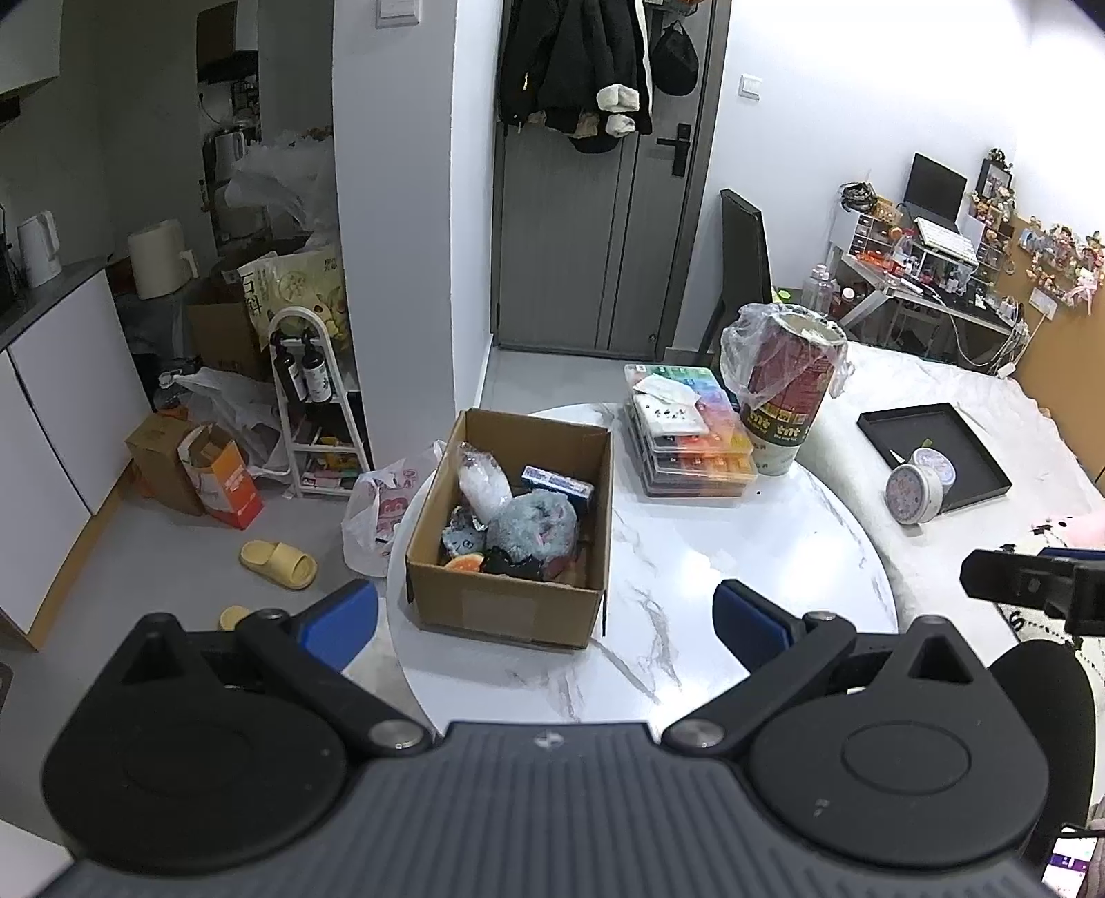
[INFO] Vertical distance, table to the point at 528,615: 0.061 m
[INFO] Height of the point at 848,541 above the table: 0.000 m
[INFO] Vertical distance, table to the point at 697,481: 0.022 m
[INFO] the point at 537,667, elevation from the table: 0.000 m
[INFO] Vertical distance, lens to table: 0.419 m
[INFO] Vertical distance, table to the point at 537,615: 0.062 m
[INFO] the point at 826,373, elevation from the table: 0.159 m
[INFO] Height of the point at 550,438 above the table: 0.074 m
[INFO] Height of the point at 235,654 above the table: 0.336 m
